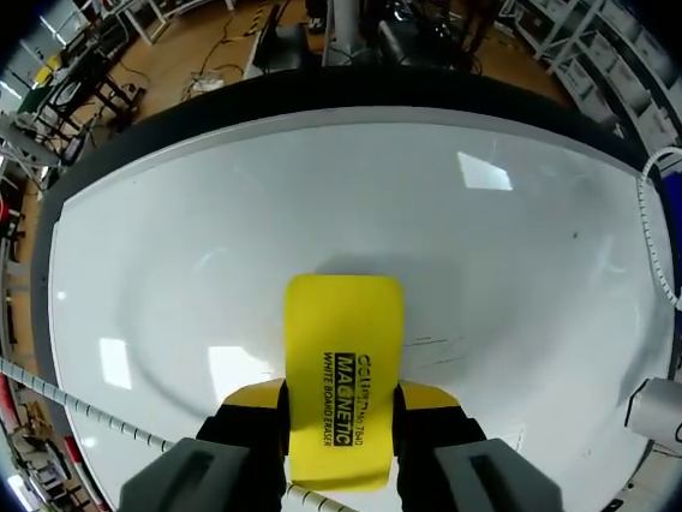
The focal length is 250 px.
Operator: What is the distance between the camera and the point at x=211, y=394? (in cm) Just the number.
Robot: 11.9
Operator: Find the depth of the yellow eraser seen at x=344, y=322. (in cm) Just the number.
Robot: 9.3
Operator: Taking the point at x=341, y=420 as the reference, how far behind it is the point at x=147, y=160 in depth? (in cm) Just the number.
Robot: 6.7
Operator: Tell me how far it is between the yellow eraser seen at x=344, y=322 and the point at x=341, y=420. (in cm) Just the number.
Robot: 4.1
